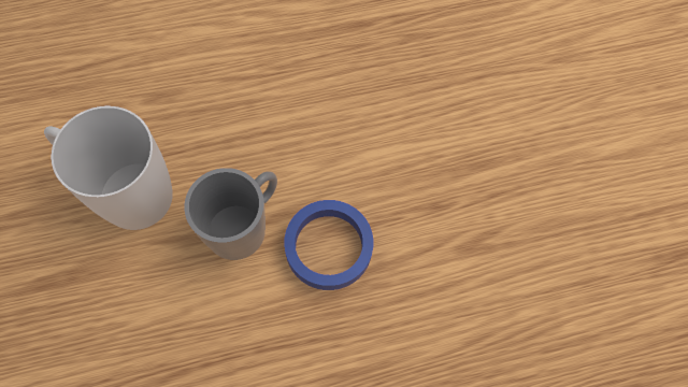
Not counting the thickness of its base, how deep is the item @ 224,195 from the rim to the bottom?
About 8.9cm
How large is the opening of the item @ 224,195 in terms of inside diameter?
About 7.2cm
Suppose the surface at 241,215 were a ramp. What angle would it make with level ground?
About 0°
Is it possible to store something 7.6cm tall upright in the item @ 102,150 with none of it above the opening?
Yes
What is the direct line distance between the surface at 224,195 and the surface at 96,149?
About 14.8cm
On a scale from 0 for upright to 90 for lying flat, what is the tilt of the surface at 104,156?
About 5°
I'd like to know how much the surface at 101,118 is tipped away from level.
About 90°
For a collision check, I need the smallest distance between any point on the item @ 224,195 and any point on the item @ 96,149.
About 3.5cm
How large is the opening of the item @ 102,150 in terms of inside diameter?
About 9.5cm
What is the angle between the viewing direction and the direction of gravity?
About 21°
